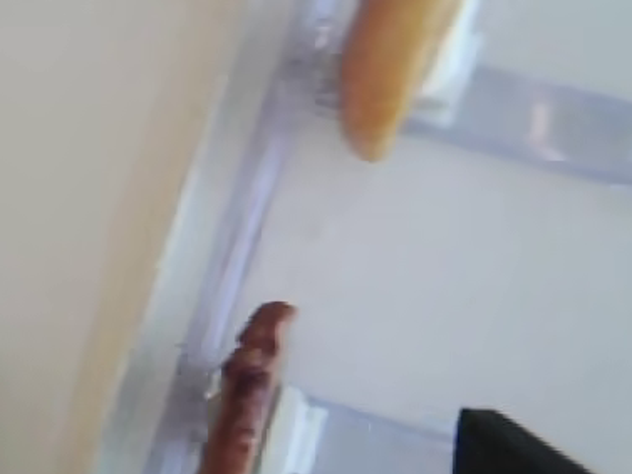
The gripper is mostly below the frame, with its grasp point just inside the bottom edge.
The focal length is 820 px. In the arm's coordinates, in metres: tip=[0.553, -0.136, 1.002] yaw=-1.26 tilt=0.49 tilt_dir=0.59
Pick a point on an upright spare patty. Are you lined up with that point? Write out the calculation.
Upright spare patty: pixel (233, 431)
Where the gripper would land: (270, 417)
Offset right in the picture ≈ -0.010 m
Offset up in the picture ≈ -0.004 m
Picture right, in the arm's axes = (cos(yaw), sin(yaw)) = (cos(-1.26), sin(-1.26)) = (0.306, -0.952)
Picture up, in the arm's axes = (-sin(yaw), cos(yaw)) = (0.952, 0.306)
Move = offset right × picture right + offset up × picture up = -0.010 × (0.306, -0.952) + (-0.004) × (0.952, 0.306) = (-0.007, 0.008) m
Target = tip + move = (0.553, -0.136) + (-0.007, 0.008) = (0.546, -0.128) m
Length of the move = √((-0.007)² + 0.008²) = 0.011 m
Lined up (within 0.02 m)? 0.011 < 0.02, so yes
